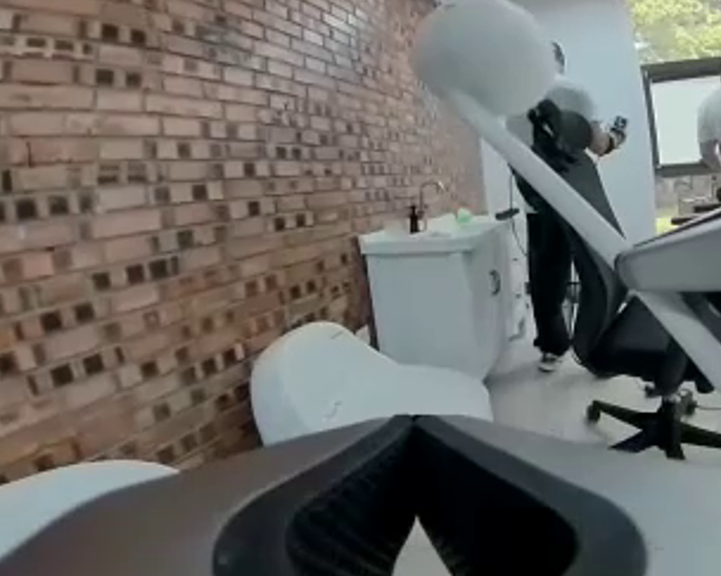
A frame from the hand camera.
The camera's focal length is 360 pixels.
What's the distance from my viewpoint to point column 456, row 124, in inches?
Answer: 94.6 in
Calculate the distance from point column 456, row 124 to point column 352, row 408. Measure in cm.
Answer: 222.5 cm
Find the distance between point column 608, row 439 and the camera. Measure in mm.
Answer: 1149 mm
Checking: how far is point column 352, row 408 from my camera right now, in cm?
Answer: 94.9 cm
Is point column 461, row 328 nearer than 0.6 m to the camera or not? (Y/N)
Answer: N
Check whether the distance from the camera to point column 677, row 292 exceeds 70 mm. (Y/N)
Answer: Y
